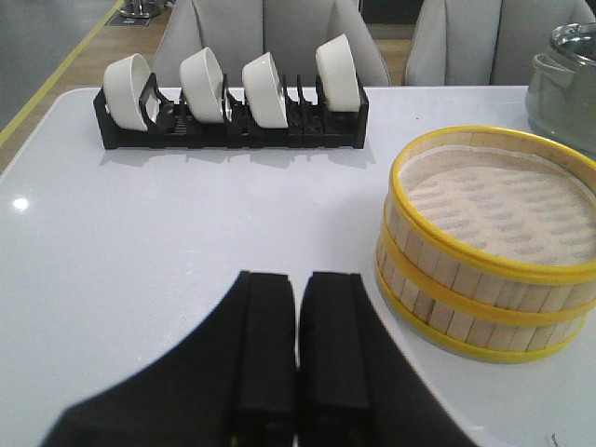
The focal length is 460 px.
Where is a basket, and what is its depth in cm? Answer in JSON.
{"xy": [528, 197], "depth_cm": 47.9}
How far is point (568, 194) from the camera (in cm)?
48.0
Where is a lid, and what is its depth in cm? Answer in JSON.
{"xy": [574, 41], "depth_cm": 75.4}
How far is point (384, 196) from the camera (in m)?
0.64
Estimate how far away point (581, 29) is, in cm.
75.0
